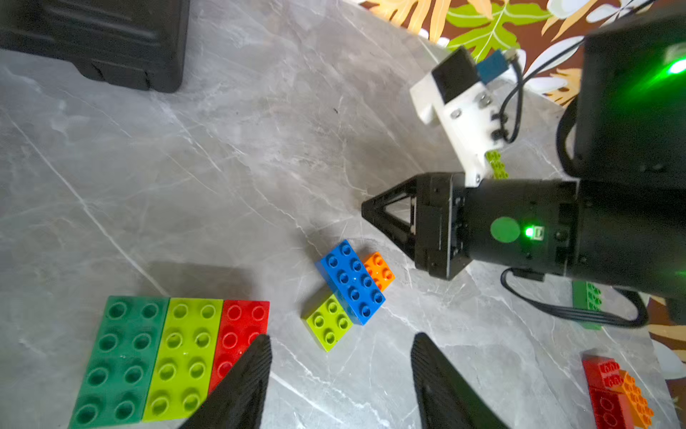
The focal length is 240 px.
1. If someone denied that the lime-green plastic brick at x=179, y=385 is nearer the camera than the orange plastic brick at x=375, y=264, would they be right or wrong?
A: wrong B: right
A: wrong
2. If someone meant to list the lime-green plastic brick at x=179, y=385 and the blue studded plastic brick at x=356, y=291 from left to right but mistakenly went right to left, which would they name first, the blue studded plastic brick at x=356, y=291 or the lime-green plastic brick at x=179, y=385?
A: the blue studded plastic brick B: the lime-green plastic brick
A: the blue studded plastic brick
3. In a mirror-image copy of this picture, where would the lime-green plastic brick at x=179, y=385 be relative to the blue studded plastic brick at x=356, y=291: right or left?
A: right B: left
A: right
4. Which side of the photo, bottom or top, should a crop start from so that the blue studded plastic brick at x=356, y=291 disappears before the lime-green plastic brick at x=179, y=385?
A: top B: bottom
A: top
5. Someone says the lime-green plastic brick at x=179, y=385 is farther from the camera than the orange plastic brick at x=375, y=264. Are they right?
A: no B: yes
A: no
